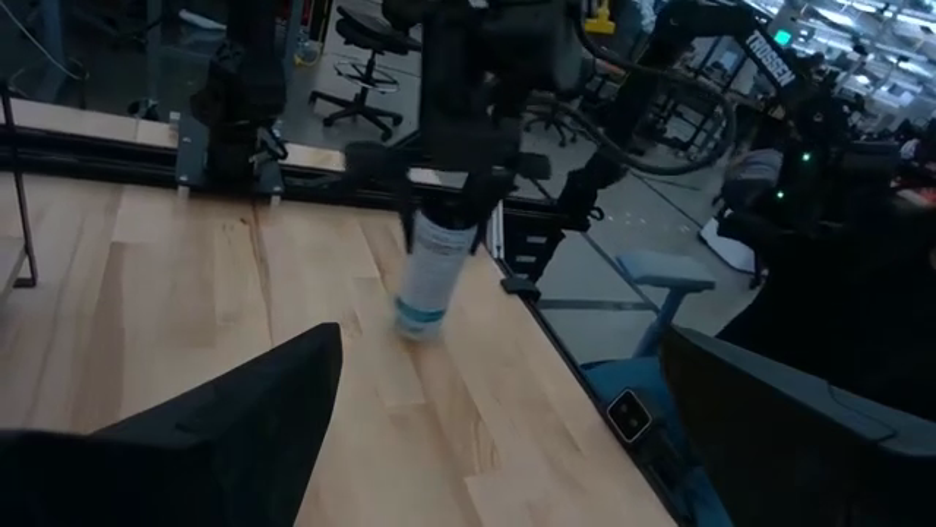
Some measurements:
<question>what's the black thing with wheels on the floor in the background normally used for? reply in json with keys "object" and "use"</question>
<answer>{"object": "rolling chair", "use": "sitting on"}</answer>
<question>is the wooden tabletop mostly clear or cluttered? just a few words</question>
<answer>mostly clear</answer>
<question>how far left-right is the pale can at pixel (426, 280) relative to the hand
[cm]</question>
<answer>Around 5.6 cm to the left.</answer>
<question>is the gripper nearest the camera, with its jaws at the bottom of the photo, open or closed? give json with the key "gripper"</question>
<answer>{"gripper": "open"}</answer>
